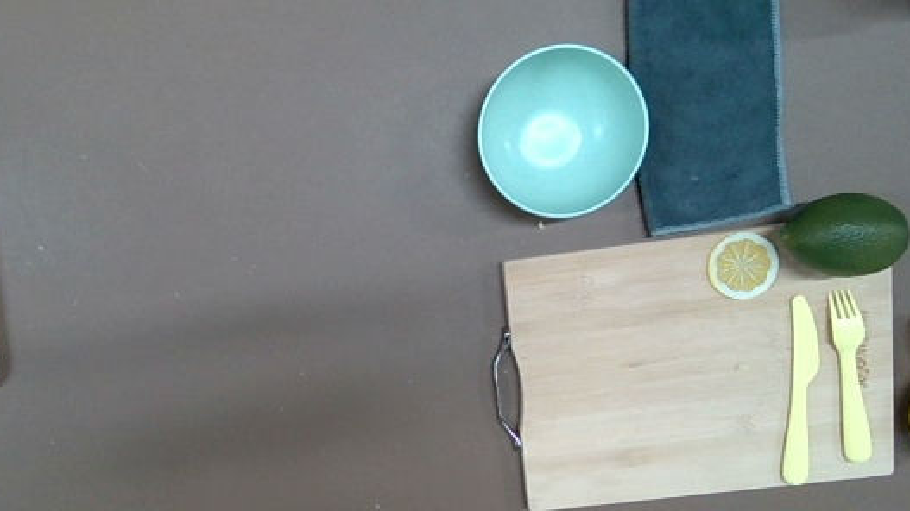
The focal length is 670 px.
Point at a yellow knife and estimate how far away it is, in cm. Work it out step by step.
Location: (805, 335)
Endpoints: (797, 484), (807, 301)
Span in the image = √((807 − 797)² + (484 − 301)²) = 183 px
Real span ≈ 16.6 cm
Distance from the camera = focal length × real span ÷ span in the image = 670 × 16.6 ÷ 183 = 60.8 cm
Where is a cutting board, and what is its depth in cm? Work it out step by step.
Location: (655, 377)
Endpoints: (693, 236), (718, 491)
Span in the image = √((718 − 693)² + (491 − 236)²) = 256 px
Real span ≈ 23.4 cm
Distance from the camera = focal length × real span ÷ span in the image = 670 × 23.4 ÷ 256 = 61.2 cm
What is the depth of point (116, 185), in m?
0.601
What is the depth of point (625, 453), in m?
0.606
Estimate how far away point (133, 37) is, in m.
0.578
